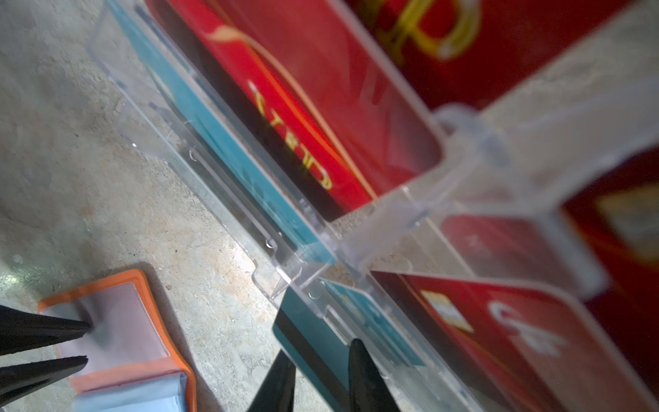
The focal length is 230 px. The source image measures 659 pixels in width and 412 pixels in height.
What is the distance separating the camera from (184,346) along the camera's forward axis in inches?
6.19

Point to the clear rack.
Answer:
(199, 167)

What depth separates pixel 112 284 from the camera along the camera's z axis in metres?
0.149

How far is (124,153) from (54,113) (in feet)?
0.161

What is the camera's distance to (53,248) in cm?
15.8

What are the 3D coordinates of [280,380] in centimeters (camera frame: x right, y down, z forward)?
(-1.1, 4.4, 6.8)

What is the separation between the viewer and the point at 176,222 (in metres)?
0.140

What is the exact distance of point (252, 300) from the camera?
14.3 cm

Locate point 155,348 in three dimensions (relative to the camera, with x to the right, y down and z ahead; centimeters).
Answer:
(-10.8, 7.8, 15.2)

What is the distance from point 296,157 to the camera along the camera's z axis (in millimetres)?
62

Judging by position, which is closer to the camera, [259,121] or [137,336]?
[259,121]

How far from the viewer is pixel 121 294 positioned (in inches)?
5.81

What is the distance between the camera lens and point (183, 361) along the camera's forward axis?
15.4 centimetres

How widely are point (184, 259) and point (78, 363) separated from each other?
0.297 ft

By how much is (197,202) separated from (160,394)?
0.401 feet

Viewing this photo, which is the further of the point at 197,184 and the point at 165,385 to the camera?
the point at 165,385

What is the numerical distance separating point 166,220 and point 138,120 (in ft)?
0.180

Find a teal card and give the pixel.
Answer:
[310,335]
